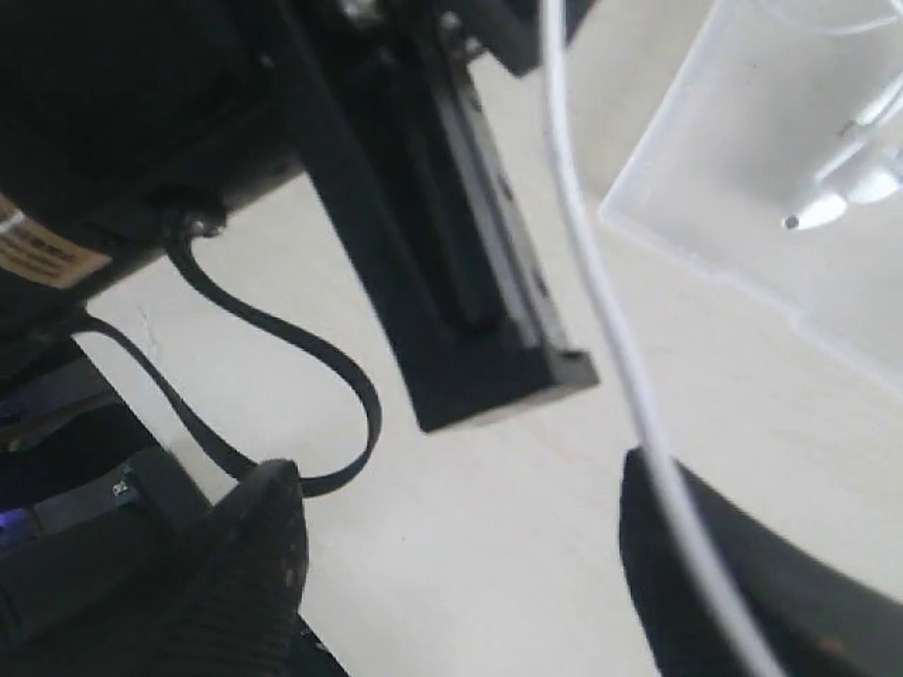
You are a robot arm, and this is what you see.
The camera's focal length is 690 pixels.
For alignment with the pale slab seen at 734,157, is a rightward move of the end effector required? Yes.
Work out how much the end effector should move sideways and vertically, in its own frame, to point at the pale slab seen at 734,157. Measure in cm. right 8.7, up 4.3
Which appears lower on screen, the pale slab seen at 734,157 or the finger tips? The finger tips.
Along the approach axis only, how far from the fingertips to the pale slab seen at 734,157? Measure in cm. 11.5
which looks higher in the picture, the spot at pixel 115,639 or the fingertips The fingertips.
